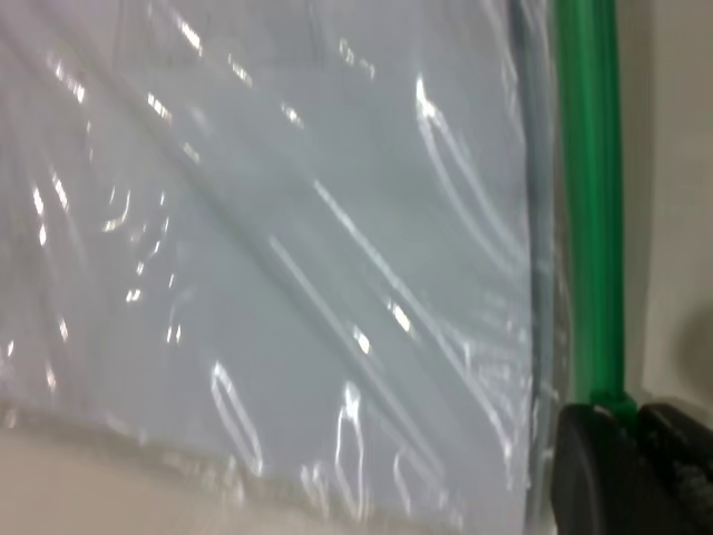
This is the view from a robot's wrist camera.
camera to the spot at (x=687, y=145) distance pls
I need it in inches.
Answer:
5.7 inches
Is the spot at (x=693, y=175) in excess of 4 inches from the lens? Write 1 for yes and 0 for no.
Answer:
1
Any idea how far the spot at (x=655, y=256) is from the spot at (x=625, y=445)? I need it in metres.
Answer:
0.053 metres
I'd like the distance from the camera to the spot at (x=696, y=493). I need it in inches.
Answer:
4.3 inches
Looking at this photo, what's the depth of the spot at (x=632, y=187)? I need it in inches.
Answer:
5.6 inches
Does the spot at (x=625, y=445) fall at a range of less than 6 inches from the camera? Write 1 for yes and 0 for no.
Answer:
1
